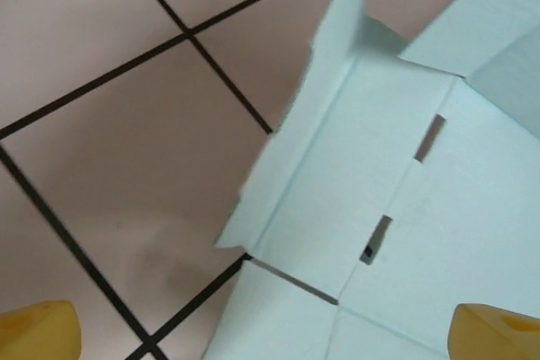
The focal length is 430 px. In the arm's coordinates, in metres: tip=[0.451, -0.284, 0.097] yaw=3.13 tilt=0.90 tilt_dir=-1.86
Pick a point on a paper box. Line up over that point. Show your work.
Paper box: at (435, 198)
Where the gripper would land: (190, 333)
Error right in the image ≈ 0.086 m
Error up in the image ≈ 0.050 m
Image right, in the arm's axes = (cos(yaw), sin(yaw)) = (cos(3.13), sin(3.13)) = (-1.000, 0.012)
Image up, in the arm's axes = (-sin(yaw), cos(yaw)) = (-0.012, -1.000)
Move = error right × image right + error up × image up = 0.086 × (-1.000, 0.012) + 0.050 × (-0.012, -1.000) = (-0.087, -0.049) m
Goal = tip + move = (0.451, -0.284) + (-0.087, -0.049) = (0.364, -0.333) m
Distance to move = √((-0.087)² + (-0.049)²) = 0.100 m
Already lined up (within 0.02 m)? 0.100 ≥ 0.02, so no
